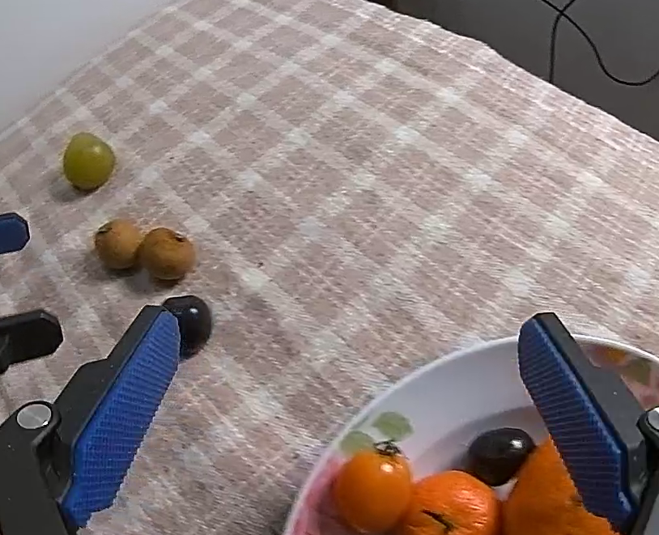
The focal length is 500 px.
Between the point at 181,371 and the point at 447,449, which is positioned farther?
the point at 181,371

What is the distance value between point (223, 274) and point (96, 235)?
0.239 feet

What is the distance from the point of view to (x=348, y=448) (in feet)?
0.545

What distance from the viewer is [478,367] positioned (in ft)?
0.578

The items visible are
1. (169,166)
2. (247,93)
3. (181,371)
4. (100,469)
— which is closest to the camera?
(100,469)

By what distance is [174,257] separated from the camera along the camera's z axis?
0.234 metres

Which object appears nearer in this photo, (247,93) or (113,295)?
(113,295)

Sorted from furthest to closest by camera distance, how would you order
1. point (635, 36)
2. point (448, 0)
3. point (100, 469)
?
point (448, 0) → point (635, 36) → point (100, 469)

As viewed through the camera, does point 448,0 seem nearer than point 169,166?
No

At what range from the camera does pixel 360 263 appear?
237 millimetres

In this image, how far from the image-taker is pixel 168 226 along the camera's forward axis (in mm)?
261

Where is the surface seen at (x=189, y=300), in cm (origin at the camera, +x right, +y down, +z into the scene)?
(-6.3, 1.6, 22.0)

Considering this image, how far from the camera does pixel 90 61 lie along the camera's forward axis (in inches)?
13.68

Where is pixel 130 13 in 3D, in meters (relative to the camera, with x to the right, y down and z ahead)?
(-0.179, -0.217, 0.374)

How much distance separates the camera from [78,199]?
0.909 feet

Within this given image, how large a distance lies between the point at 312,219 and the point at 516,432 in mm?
144

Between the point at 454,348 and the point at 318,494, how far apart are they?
0.090 metres

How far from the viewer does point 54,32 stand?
13.08 inches

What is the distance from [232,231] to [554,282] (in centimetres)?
16.3

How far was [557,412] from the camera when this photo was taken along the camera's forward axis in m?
0.092

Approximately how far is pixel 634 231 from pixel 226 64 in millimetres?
279

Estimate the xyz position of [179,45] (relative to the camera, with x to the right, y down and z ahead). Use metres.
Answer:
(-0.116, -0.164, 0.339)

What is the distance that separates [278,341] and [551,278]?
13.0cm
